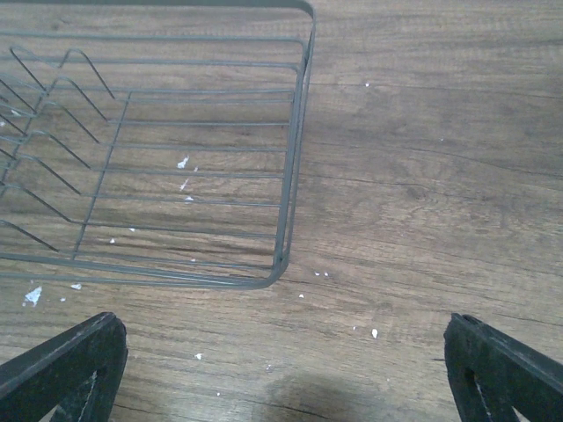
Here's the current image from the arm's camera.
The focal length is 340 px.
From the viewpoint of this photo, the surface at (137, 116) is 0.40 m away.
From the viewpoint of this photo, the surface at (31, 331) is 0.32 m away.
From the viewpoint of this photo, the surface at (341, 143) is 0.37 m away.
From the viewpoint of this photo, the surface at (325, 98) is 0.39 m away.
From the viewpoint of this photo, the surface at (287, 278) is 0.32 m away.
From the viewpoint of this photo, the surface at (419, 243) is 0.32 m away.
